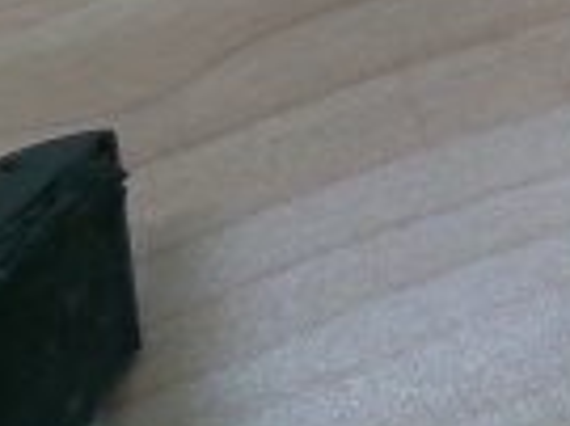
Prompt: Distance from the surface at (158, 6) to the surface at (483, 86)?
Options: 154 millimetres | 289 millimetres | 82 millimetres | 43 millimetres
Response: 43 millimetres

Prompt: camera to the surface at (259, 40) distance pls
Options: 116 millimetres | 21 millimetres | 66 millimetres | 37 millimetres
Response: 116 millimetres

Prompt: What's the spatial distance between the surface at (559, 423) and the surface at (361, 276)?
Options: 149 millimetres | 47 millimetres | 84 millimetres | 26 millimetres
Response: 26 millimetres

Prompt: Give the depth of the surface at (158, 6) relative to the camera.
Options: 120 millimetres | 259 millimetres | 557 millimetres | 1198 millimetres
Response: 120 millimetres

Prompt: Depth reading at the surface at (276, 398)?
Options: 100 millimetres | 162 millimetres | 62 millimetres
Response: 100 millimetres

Prompt: Tell me the distance between the camera and the surface at (483, 86).
Options: 52 millimetres | 108 millimetres
Response: 108 millimetres

